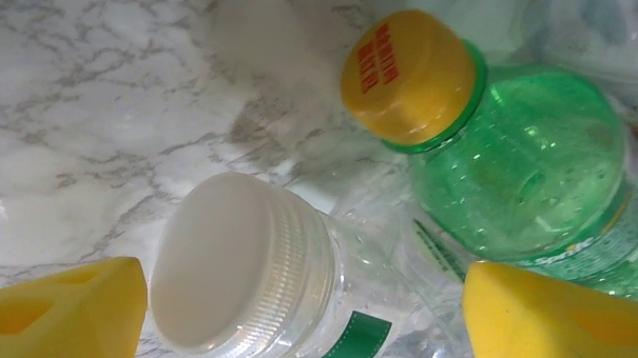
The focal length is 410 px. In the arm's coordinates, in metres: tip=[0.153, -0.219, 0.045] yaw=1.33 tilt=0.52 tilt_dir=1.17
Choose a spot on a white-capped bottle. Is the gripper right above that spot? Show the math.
White-capped bottle: pixel (244, 270)
Going straight down, the gripper lands at: (304, 280)
Offset right in the picture ≈ -0.014 m
Offset up in the picture ≈ 0.010 m
Picture right, in the arm's axes = (cos(yaw), sin(yaw)) = (cos(1.33), sin(1.33)) = (0.238, 0.971)
Picture up, in the arm's axes = (-sin(yaw), cos(yaw)) = (-0.971, 0.238)
Move = offset right × picture right + offset up × picture up = -0.014 × (0.238, 0.971) + 0.010 × (-0.971, 0.238) = (-0.013, -0.011) m
Goal = tip + move = (0.153, -0.219) + (-0.013, -0.011) = (0.140, -0.230) m
Length of the move = √((-0.013)² + (-0.011)²) = 0.017 m
Lined up (within 0.02 m)? 0.017 < 0.02, so yes
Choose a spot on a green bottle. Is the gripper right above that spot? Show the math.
Green bottle: pixel (513, 175)
Going straight down, the gripper lands at: (304, 280)
Offset right in the picture ≈ 0.054 m
Offset up in the picture ≈ 0.016 m
Picture right, in the arm's axes = (cos(yaw), sin(yaw)) = (cos(1.33), sin(1.33)) = (0.238, 0.971)
Picture up, in the arm's axes = (-sin(yaw), cos(yaw)) = (-0.971, 0.238)
Move = offset right × picture right + offset up × picture up = 0.054 × (0.238, 0.971) + 0.016 × (-0.971, 0.238) = (-0.003, 0.056) m
Goal = tip + move = (0.153, -0.219) + (-0.003, 0.056) = (0.150, -0.163) m
Length of the move = √((-0.003)² + 0.056²) = 0.056 m
Lined up (within 0.02 m)? 0.056 ≥ 0.02, so no
